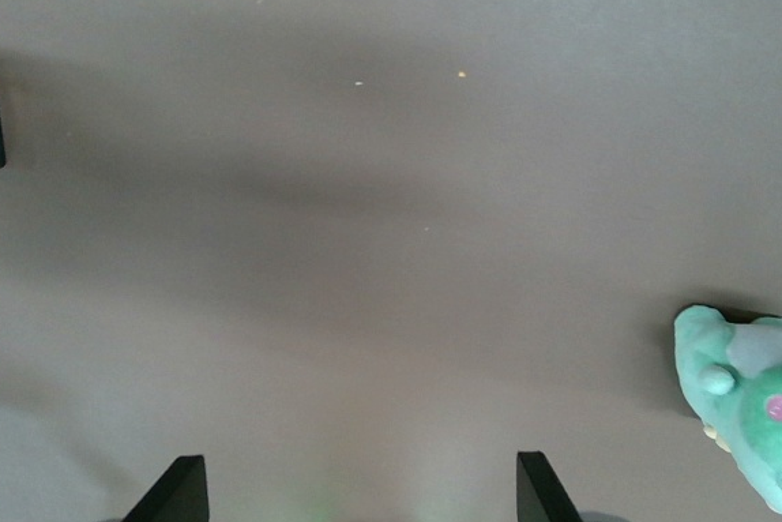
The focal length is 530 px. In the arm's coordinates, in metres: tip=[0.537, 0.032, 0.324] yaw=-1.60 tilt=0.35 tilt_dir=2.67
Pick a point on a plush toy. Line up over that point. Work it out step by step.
Plush toy: at (762, 406)
Where the gripper would land: (437, 185)
Gap right in the image: about 0.233 m
Gap up in the image: about -0.112 m
Image right, in the arm's axes = (cos(yaw), sin(yaw)) = (cos(-1.60), sin(-1.60)) = (-0.029, -1.000)
Image up, in the arm's axes = (-sin(yaw), cos(yaw)) = (1.000, -0.029)
Move = gap right * image right + gap up * image up = 0.233 * (-0.029, -1.000) + (-0.112) * (1.000, -0.029) = (-0.119, -0.230) m
Target = tip + move = (0.537, 0.032) + (-0.119, -0.230) = (0.418, -0.198) m
Distance to move = sqrt((-0.119)^2 + (-0.230)^2) = 0.259 m
Lined up before moving (within 0.02 m)? 0.259 >= 0.02, so no
